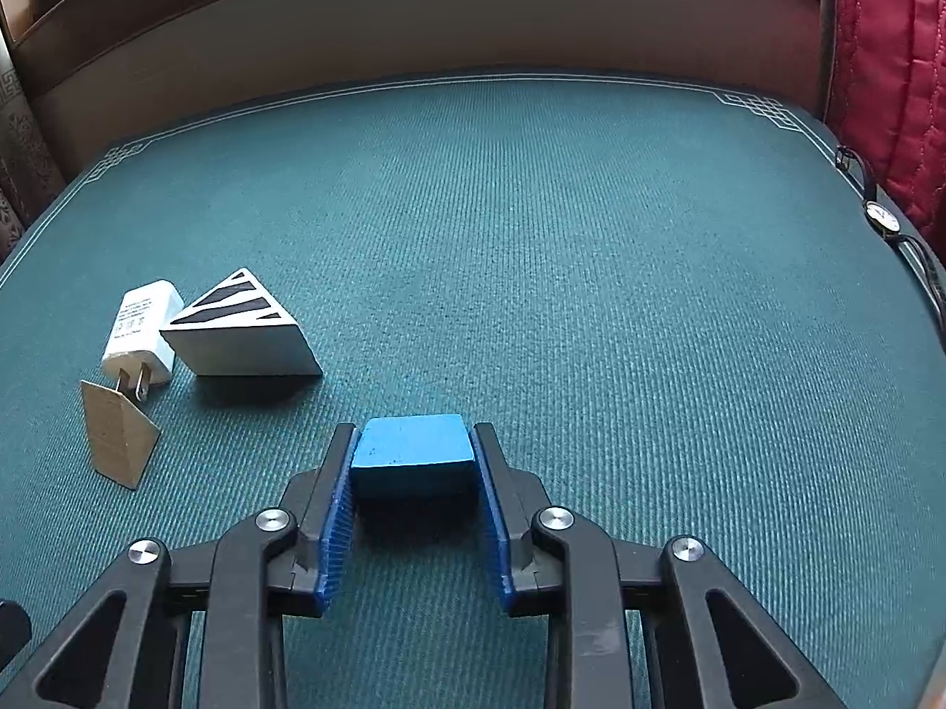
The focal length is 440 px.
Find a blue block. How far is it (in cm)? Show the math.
Pixel: (406, 456)
Opposite edges: (352, 459), (473, 453)
Apparent size = √((473 − 352)² + (459 − 453)²) = 121 px
Real size ≈ 3.0 cm
Depth = focal length × real size ÷ apparent size = 440 × 3.0 ÷ 121 = 10.9 cm
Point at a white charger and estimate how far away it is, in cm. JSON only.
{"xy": [136, 353], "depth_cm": 14.8}
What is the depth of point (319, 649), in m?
0.094
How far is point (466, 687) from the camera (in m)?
0.083
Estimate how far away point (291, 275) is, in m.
0.193
